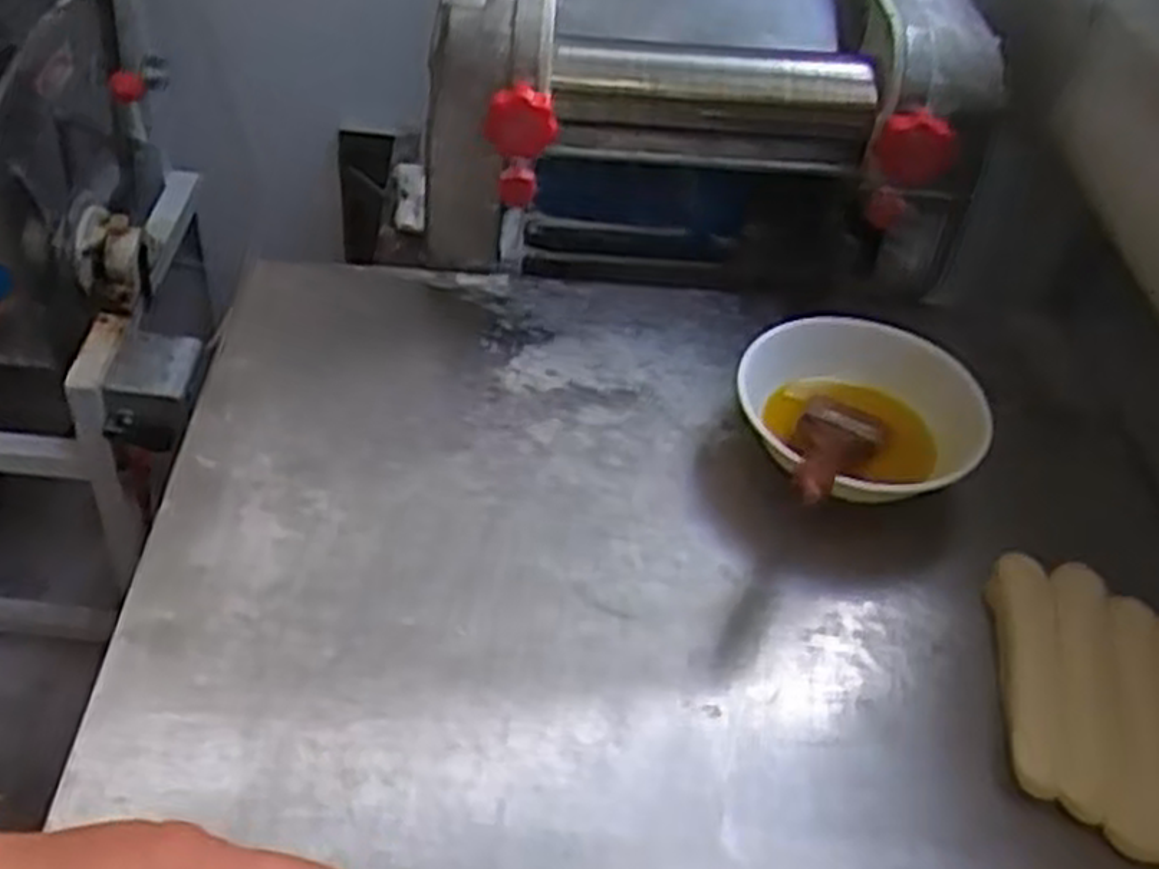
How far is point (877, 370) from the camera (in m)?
0.668
